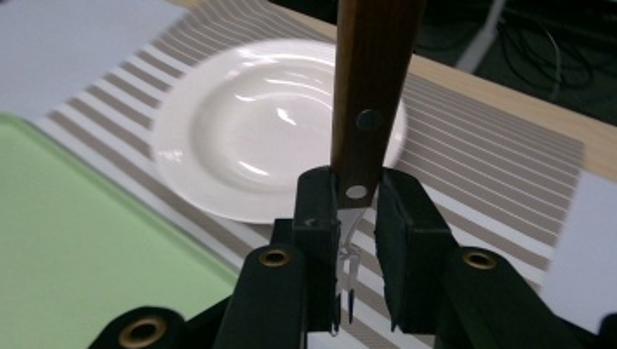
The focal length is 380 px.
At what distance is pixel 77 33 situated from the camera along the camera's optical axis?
46.5cm

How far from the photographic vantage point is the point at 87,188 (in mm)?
321

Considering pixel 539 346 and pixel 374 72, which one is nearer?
pixel 539 346

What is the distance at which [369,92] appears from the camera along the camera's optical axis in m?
0.069

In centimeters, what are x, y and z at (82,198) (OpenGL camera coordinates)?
(-18.6, -2.0, -31.5)

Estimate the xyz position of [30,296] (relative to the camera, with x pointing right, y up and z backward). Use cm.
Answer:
(-19.5, -8.6, -26.9)

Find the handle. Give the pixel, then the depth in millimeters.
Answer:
(376, 66), 64 millimeters

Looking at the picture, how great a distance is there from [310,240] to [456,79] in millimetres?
396

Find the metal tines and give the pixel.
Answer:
(348,275)

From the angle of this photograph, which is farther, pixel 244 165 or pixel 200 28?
pixel 200 28

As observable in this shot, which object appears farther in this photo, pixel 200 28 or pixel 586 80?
pixel 586 80

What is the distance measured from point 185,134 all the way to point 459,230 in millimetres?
234

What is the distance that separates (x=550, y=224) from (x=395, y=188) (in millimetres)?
263

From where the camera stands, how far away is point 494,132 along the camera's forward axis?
0.345 metres

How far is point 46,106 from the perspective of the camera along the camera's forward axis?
1.282 ft

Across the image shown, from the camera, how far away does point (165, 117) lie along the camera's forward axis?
32.5 cm

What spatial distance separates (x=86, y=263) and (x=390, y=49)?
11.63 inches

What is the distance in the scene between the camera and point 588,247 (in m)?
0.273

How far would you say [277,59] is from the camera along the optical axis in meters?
0.376
